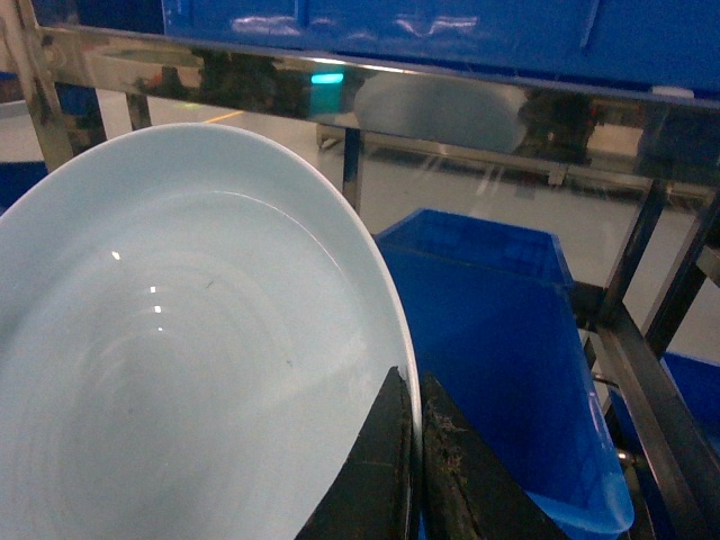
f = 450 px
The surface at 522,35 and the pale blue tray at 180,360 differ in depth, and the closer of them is the pale blue tray at 180,360.
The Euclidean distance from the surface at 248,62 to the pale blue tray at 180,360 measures 23 cm.
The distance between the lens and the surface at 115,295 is 15 cm.
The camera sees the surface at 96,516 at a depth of 12 cm.
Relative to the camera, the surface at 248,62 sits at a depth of 29 cm.
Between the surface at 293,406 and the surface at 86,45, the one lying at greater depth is the surface at 86,45.
